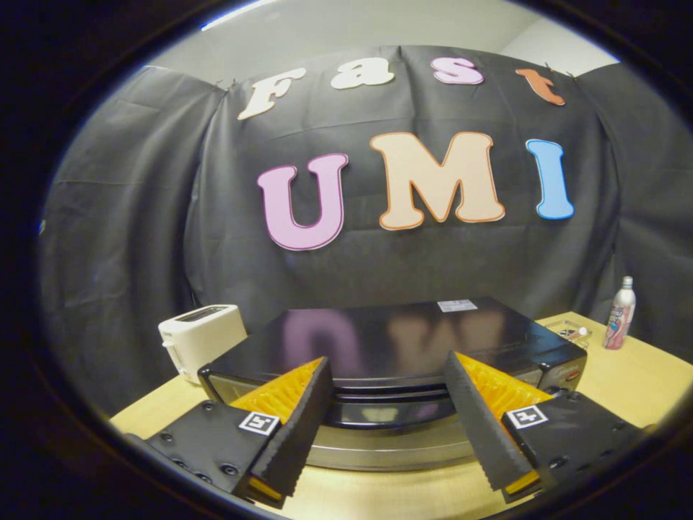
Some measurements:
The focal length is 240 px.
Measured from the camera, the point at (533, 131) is 47.7 cm away.
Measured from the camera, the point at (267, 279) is 73.4 cm away.
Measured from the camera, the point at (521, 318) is 19.9 cm away.
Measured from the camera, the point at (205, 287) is 78.9 cm away.
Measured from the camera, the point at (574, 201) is 47.0 cm away.
